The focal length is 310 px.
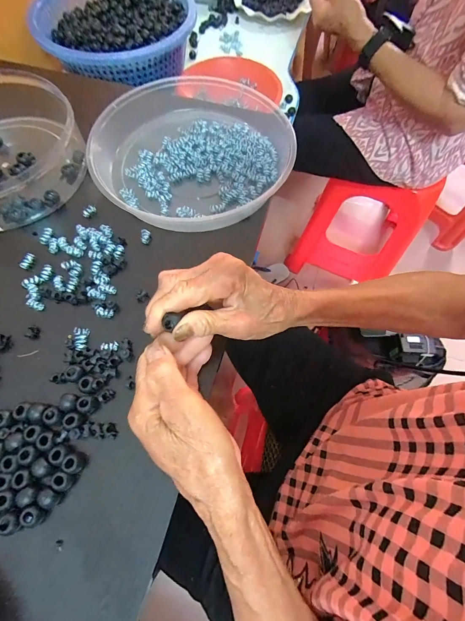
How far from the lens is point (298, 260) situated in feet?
3.78

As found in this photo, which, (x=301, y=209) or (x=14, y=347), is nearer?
(x=14, y=347)

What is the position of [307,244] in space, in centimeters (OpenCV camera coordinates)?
(26.1, -22.9, 106.6)

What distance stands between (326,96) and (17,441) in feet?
2.99

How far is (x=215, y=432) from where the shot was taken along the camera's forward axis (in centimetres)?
19.6

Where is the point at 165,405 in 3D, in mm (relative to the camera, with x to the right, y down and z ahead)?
(-43, 61, 196)

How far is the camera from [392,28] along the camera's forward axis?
549mm

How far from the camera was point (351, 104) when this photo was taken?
0.77m

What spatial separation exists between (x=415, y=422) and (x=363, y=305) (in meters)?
0.11

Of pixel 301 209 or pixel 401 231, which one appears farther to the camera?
pixel 301 209

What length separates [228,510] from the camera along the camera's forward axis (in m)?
0.19

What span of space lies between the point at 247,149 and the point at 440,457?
1.243 ft

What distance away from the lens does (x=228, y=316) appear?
0.24m

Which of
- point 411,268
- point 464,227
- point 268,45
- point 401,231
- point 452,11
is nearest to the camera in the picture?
point 452,11

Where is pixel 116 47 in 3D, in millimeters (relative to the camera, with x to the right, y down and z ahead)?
(-192, -434, 504)

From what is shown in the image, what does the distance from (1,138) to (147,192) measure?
0.683 ft

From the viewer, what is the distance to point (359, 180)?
0.75 meters

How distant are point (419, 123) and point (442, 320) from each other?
0.52 meters

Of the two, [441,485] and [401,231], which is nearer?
[441,485]

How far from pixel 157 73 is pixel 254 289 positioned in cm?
51.2

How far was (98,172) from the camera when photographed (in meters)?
0.33

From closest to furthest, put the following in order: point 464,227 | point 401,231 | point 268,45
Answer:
point 268,45 < point 401,231 < point 464,227

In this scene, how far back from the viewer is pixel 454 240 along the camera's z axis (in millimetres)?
1220
